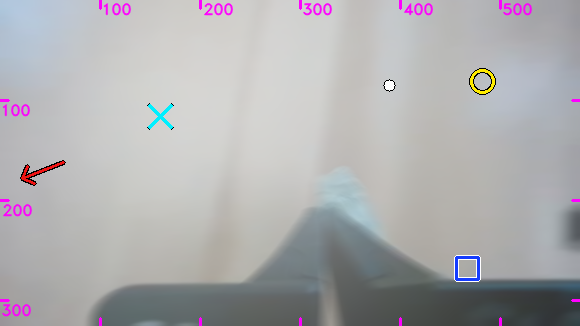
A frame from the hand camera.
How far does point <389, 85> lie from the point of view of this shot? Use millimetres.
182 millimeters.
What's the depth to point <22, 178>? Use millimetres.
139 millimeters.
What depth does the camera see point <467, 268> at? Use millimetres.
177 millimeters.
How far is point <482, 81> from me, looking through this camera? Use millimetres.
196 millimeters.
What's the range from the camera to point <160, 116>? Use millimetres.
154 millimeters.
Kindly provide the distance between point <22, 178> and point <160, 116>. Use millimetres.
69 millimeters.
